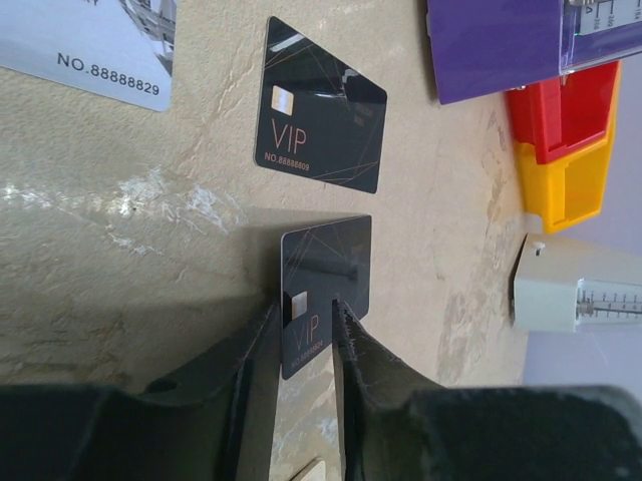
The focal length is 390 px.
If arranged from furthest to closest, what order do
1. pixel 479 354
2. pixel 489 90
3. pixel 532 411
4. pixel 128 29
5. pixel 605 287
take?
1. pixel 605 287
2. pixel 479 354
3. pixel 489 90
4. pixel 128 29
5. pixel 532 411

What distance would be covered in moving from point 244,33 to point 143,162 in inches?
2.25

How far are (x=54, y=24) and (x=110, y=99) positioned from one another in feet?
0.06

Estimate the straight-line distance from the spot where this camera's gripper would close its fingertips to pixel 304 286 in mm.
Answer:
11

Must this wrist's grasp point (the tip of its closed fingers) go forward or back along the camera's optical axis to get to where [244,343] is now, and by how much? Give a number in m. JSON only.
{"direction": "back", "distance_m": 0.050}

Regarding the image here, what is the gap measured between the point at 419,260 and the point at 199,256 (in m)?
0.17

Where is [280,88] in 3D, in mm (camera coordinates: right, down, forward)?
(-18, -58, 145)

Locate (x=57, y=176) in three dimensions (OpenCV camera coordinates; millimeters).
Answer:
(-64, -16, 92)

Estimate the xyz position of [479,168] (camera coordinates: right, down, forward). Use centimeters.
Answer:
(13.2, -6.5, 33.6)

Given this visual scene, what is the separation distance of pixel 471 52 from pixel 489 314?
0.931 feet

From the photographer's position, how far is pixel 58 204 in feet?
0.31

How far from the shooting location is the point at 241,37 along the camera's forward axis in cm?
12.9

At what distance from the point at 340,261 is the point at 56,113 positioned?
118 millimetres

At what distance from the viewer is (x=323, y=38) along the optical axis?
0.526ft

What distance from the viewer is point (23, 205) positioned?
8.8cm

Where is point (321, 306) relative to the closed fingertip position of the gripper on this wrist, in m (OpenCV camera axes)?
(0.006, 0.002, 0.020)

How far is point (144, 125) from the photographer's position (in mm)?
107

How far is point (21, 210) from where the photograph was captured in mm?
88

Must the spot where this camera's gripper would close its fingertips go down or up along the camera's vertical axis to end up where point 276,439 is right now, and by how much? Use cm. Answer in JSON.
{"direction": "down", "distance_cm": 5.9}

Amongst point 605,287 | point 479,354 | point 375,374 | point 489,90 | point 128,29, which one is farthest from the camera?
point 605,287

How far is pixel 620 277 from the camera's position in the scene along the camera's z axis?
0.43 meters

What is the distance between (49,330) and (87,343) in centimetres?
1.0

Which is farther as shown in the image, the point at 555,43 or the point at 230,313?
the point at 555,43

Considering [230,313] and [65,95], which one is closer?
[65,95]

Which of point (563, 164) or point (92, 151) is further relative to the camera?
point (563, 164)

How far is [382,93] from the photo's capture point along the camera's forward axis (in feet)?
0.66

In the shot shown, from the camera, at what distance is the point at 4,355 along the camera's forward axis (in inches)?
3.47
